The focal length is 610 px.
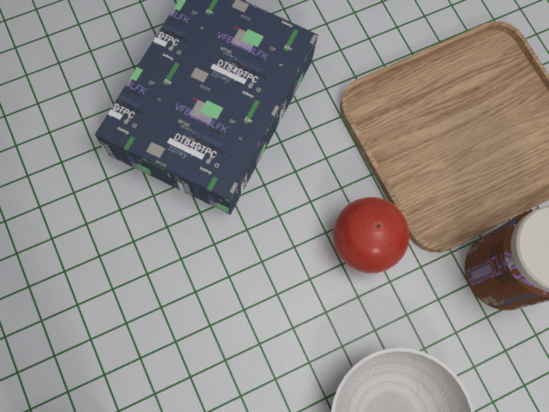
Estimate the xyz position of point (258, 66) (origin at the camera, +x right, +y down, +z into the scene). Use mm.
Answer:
(-16, -142, 625)

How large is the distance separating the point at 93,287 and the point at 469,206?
39.8cm

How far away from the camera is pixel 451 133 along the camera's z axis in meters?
0.67

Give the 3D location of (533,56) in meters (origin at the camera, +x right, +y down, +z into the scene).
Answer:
(0.292, -0.169, 0.694)

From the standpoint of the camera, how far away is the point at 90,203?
63.6 centimetres

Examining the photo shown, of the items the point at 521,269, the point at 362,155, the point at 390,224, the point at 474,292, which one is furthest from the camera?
the point at 362,155

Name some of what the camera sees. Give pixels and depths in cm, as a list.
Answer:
- box (208, 97): 61.3 cm
- tray (456, 133): 67.5 cm

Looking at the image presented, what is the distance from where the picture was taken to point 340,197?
651mm

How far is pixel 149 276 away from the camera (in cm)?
61.8

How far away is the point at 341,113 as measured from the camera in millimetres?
674

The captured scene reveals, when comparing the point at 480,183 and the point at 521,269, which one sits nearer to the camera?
the point at 521,269

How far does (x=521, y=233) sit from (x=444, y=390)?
169mm

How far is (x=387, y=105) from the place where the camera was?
680 millimetres

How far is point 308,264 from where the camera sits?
63.0 cm

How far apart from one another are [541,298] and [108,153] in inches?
17.36

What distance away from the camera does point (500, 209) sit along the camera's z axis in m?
0.65

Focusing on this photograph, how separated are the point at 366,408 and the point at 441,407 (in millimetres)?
70
